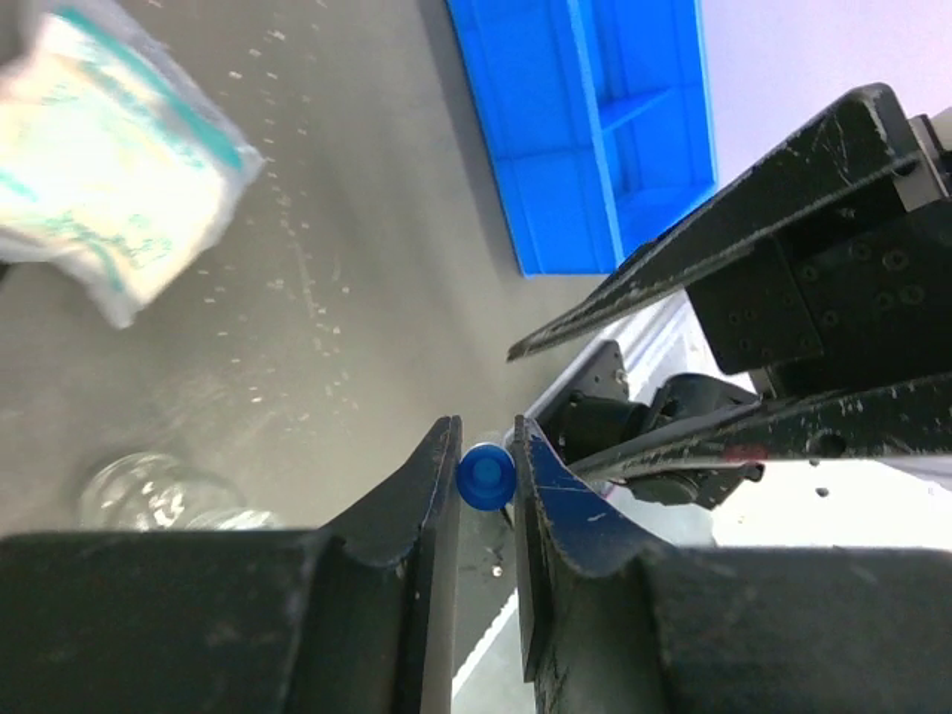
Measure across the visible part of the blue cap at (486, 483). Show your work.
Actual size ≈ 1.5 cm
Endpoints: (486, 444), (486, 510)
Apparent size = 510 - 444 = 66 px
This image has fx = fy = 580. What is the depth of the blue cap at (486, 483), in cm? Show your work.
Depth = focal length * actual size / apparent size = 580 * 1.5 / 66 = 13.2 cm
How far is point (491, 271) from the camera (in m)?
0.410
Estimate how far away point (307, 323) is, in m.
0.298
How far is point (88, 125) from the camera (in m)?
0.186
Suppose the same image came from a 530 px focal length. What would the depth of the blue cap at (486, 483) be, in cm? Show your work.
Depth = focal length * actual size / apparent size = 530 * 1.5 / 66 = 12.0 cm
